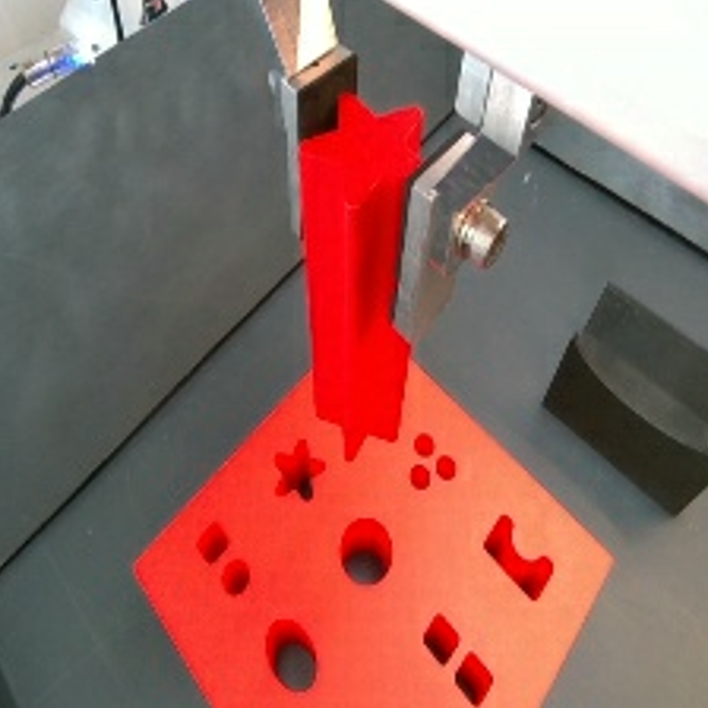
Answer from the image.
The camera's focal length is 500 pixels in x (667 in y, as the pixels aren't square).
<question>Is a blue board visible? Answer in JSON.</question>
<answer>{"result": false}</answer>
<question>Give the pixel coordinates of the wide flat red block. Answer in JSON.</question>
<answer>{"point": [380, 598]}</answer>
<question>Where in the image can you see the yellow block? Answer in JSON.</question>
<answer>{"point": null}</answer>
